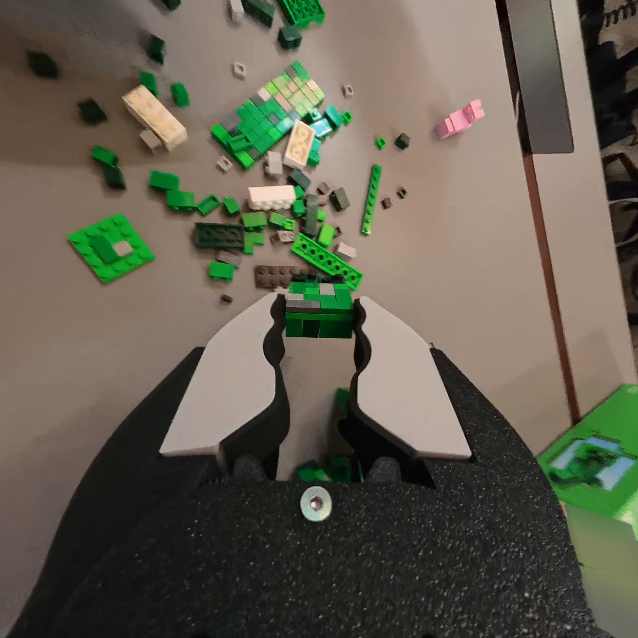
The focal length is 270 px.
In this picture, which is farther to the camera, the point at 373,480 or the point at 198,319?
the point at 198,319

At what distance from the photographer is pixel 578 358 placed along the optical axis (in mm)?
350

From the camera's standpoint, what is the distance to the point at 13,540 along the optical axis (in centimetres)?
14.6

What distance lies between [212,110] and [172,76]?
3.0 centimetres

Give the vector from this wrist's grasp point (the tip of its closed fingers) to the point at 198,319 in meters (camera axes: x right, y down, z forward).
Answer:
(-0.083, 0.010, 0.042)

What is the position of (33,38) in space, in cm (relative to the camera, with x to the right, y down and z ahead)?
(-16.6, -16.3, 15.5)

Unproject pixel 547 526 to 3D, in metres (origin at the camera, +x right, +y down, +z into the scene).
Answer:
(0.043, 0.039, 0.050)

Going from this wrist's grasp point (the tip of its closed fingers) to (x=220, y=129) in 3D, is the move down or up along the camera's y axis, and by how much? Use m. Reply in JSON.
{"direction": "up", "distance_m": 0.123}

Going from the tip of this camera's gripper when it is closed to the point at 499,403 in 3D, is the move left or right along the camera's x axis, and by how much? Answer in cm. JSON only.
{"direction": "right", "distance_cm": 19.8}

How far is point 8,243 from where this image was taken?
14.9cm

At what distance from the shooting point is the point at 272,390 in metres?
0.08

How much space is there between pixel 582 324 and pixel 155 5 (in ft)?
1.77

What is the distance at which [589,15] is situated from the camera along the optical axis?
4.479ft

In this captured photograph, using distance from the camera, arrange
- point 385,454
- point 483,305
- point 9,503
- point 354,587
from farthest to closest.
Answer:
point 483,305 → point 9,503 → point 385,454 → point 354,587

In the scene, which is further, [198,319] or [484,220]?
[484,220]

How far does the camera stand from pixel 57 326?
156 mm

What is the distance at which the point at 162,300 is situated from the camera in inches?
6.98

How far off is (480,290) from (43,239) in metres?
0.36

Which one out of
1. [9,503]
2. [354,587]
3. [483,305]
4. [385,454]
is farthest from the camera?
[483,305]

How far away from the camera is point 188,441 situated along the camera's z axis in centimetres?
6.3

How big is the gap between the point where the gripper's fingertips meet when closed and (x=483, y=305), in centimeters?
23.0

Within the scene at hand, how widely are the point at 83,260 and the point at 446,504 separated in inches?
8.35

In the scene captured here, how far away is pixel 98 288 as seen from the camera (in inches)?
6.46

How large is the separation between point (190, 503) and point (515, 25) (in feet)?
1.76

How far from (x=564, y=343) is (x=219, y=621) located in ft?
1.47

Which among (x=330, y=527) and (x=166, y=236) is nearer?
(x=330, y=527)

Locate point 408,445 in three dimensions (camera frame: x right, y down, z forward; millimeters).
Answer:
(21, 30, 63)
